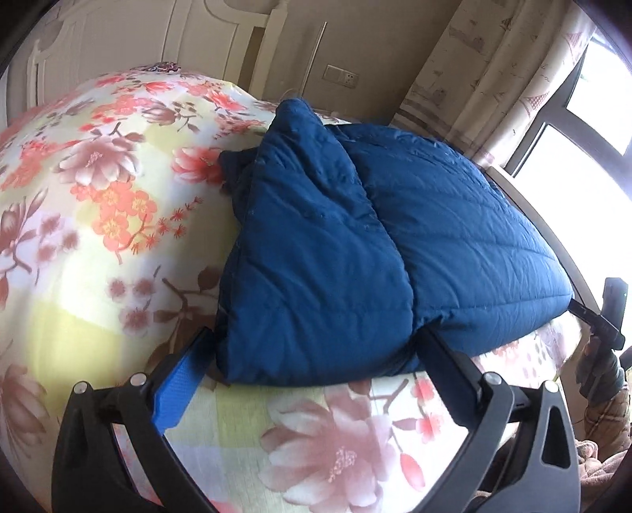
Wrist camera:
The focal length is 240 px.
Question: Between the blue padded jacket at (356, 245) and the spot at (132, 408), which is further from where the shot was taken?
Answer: blue padded jacket at (356, 245)

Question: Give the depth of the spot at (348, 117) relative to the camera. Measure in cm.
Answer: 110.3

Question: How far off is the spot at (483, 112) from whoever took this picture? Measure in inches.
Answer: 22.5

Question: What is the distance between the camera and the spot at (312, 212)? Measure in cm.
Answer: 12.4

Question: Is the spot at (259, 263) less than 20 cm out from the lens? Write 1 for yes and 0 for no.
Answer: 1

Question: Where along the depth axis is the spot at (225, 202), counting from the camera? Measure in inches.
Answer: 7.5

